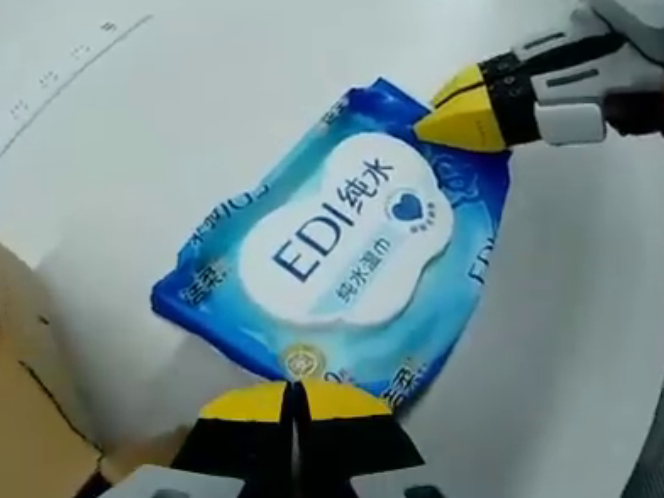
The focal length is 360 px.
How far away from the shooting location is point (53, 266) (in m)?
0.179

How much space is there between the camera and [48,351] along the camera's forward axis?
101mm

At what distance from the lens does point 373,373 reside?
5.57 inches

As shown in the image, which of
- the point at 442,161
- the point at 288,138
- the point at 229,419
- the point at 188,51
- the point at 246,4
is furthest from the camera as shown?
the point at 246,4

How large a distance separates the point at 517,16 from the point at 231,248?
39.1 centimetres

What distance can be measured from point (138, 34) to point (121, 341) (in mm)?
277

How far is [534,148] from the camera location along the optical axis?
0.753ft

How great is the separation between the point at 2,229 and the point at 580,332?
409 mm

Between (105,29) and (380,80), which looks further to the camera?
(105,29)

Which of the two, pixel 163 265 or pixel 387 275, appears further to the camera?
pixel 163 265

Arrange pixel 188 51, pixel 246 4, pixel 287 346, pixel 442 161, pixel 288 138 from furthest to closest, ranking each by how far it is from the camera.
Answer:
pixel 246 4 → pixel 188 51 → pixel 288 138 → pixel 442 161 → pixel 287 346

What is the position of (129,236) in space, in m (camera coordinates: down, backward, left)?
(-0.006, -0.190, 0.120)

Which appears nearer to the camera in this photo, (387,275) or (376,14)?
(387,275)

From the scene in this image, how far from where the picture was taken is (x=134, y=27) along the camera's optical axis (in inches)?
10.27

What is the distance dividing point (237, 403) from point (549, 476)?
7.69 inches

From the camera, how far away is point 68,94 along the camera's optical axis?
22.9 cm

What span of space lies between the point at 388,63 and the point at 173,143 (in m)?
0.171

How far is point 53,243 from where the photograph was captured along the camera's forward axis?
0.603 ft

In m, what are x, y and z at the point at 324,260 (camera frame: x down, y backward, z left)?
(0.005, -0.153, 0.003)

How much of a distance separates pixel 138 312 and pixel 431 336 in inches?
5.97

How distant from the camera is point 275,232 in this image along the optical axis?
0.155m

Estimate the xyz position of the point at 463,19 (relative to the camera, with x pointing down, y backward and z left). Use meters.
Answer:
(-0.220, -0.283, -0.136)

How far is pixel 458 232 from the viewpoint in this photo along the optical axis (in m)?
0.164
